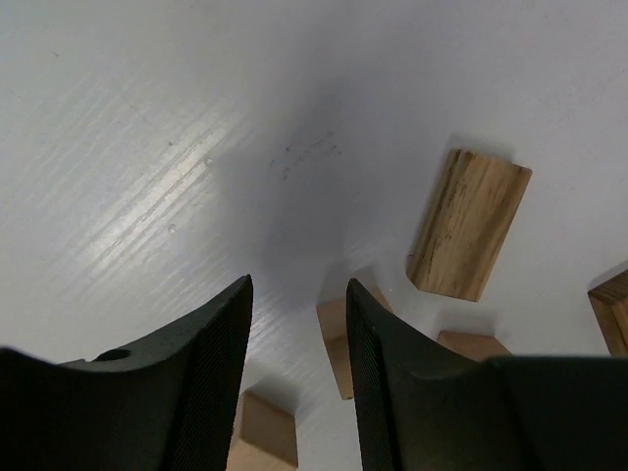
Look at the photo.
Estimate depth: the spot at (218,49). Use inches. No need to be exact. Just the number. 5
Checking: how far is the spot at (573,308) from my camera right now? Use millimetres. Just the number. 187
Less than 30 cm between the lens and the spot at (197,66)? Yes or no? Yes
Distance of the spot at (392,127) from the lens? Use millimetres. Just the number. 153
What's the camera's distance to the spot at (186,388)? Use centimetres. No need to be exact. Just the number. 8
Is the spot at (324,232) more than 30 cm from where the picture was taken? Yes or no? No
